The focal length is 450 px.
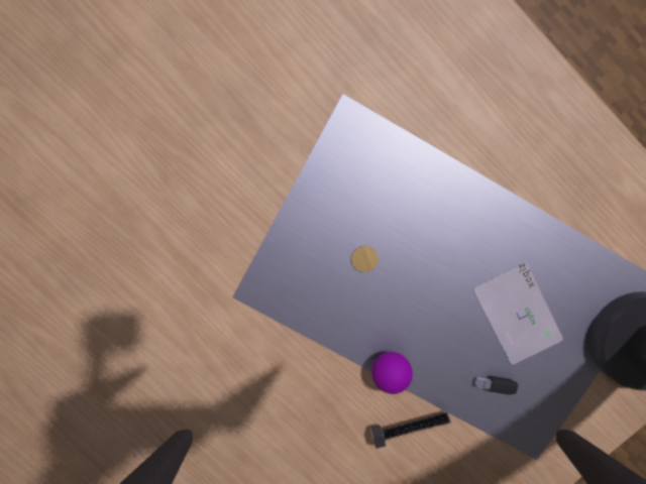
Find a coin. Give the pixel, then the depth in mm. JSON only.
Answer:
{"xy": [364, 258], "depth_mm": 409}

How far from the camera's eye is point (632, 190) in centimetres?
40.0

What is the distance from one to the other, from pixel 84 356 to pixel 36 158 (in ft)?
0.620

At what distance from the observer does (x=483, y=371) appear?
0.428 m

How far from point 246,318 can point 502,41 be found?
0.333 metres

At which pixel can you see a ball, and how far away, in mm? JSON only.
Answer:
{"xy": [392, 372], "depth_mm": 391}

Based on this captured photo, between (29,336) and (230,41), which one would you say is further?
(29,336)

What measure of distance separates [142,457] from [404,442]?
0.261m

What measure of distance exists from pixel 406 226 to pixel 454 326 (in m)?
0.107

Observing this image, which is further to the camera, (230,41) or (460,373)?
(460,373)

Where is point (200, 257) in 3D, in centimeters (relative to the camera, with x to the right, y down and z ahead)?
(-11.3, 1.4, 41.3)

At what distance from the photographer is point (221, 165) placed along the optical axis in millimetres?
399

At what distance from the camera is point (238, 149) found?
0.397m

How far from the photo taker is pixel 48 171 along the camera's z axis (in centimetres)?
40.1

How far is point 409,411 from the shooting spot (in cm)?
43.6

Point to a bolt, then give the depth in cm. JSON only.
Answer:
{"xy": [407, 429], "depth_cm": 42.5}

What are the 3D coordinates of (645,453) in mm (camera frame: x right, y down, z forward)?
(862, 565, 1194)

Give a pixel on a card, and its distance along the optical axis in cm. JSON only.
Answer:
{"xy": [518, 314], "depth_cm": 41.8}

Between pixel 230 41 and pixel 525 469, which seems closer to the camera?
pixel 230 41

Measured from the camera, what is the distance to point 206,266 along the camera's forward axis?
0.414 meters

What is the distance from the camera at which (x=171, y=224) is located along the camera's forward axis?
408 mm

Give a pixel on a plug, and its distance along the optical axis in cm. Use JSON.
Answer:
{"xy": [498, 384], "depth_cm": 41.9}
